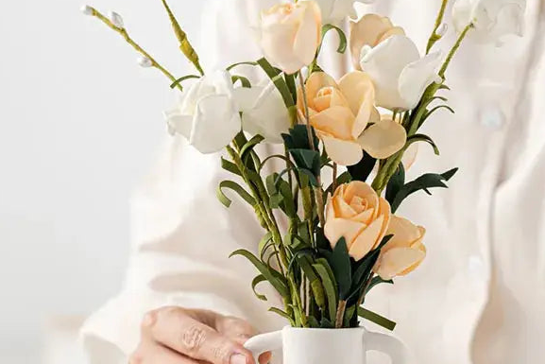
Need the closer of the green stem @ (x=276, y=238) and the surface at (x=433, y=309) to the camera. Tell me briefly.

Going with the green stem @ (x=276, y=238).

Could you estimate how far the surface at (x=235, y=300) is from the camera? A rough figure will do. Tell me briefly.

Roughly 130 centimetres.

If I'm looking through this camera, how far away is the surface at (x=508, y=13)? A rough figure will do. Tell me briefly.

Somewhere near 91 centimetres.

Please tell me the depth of the surface at (x=362, y=136) as seen from the camera. A rough figure will do. Tell me briefly.

Estimated at 89 centimetres.

Estimate the distance that separates the green stem @ (x=276, y=238) and the surface at (x=433, y=309). A rough figure will do. Tell me briefly.

~34 centimetres

How far is the surface at (x=235, y=300) to the surface at (x=508, y=13)? A rough figure will do. Tell me briefly.

About 45 centimetres apart.

